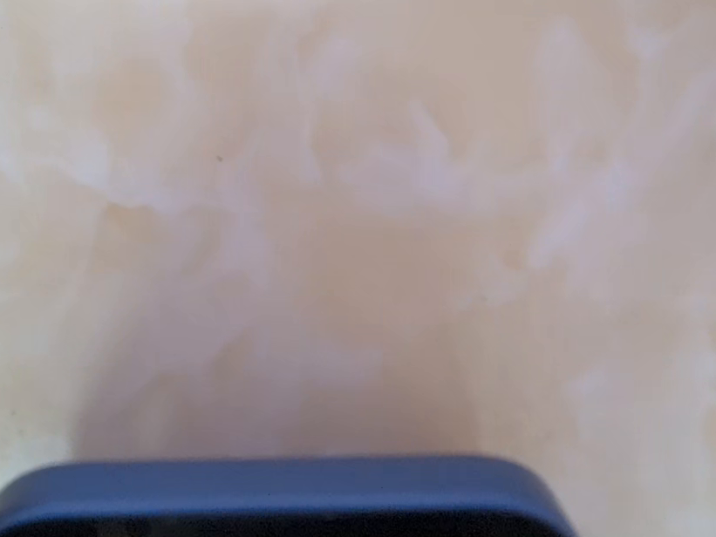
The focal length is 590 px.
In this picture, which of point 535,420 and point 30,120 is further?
point 535,420

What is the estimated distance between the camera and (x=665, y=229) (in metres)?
0.11

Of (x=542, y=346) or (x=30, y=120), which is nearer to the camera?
(x=30, y=120)

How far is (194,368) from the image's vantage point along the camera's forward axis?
0.335 ft

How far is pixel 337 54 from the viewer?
0.10 metres

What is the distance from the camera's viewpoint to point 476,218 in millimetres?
106

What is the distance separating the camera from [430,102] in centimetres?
10.1

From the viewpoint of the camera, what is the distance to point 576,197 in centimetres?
10.9

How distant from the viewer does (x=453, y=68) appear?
0.10 metres

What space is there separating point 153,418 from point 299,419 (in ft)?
0.09

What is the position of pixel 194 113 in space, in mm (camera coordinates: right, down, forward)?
(-28, -25, 95)

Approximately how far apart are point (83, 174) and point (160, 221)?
0.01 metres

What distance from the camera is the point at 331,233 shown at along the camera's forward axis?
0.10m

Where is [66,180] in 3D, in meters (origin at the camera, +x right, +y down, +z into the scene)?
(-0.050, -0.014, 0.093)

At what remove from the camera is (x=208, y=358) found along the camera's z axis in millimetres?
102

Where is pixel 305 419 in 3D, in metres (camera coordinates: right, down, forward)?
(-0.010, 0.025, 0.107)

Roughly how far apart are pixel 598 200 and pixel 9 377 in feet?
0.35

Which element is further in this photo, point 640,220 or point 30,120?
point 640,220

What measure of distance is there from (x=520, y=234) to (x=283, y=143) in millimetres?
44

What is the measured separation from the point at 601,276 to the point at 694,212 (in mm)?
19

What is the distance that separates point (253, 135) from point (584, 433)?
0.08 meters
